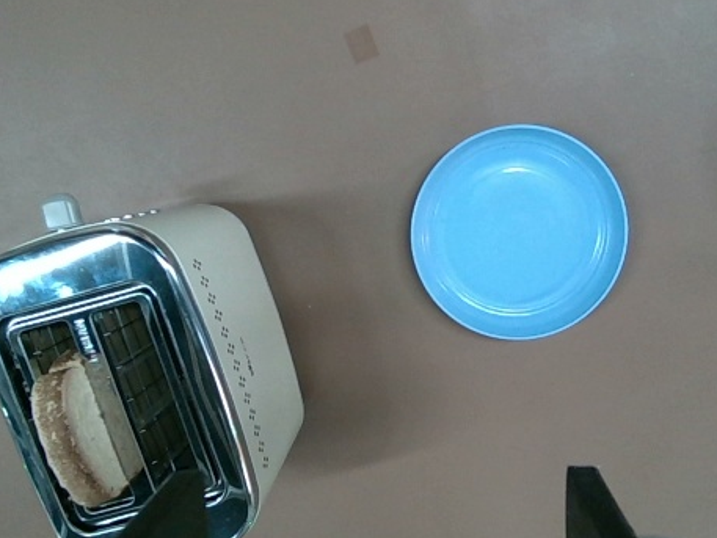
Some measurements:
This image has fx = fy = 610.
(1) If a printed copy of the photo were rotated by 180 degrees once, where would the blue plate at (x=520, y=228) be, right or left?
Solution: left
(2) If the camera pans left, does the toaster leave the frame earlier or later than whatever is at the centre right now?
Solution: later
